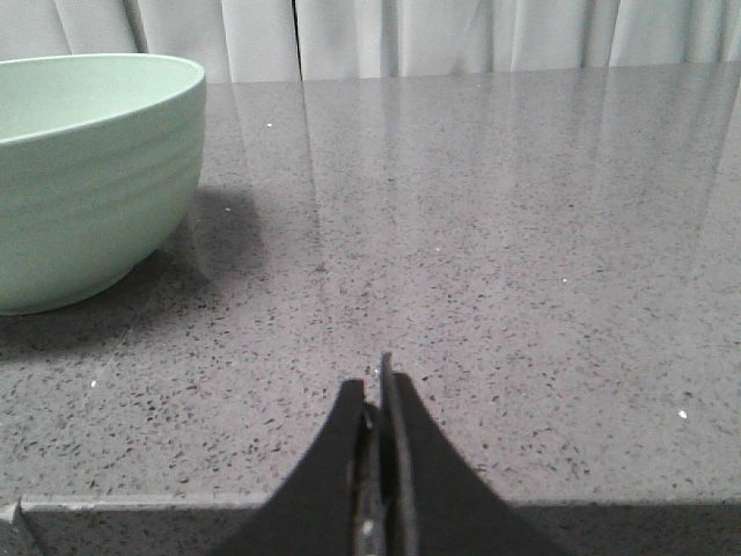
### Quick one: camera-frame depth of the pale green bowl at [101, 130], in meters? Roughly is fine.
0.22 meters

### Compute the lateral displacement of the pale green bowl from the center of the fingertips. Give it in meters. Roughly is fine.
left by 0.10 meters

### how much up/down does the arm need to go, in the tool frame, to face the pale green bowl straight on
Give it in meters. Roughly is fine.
up by 0.04 meters

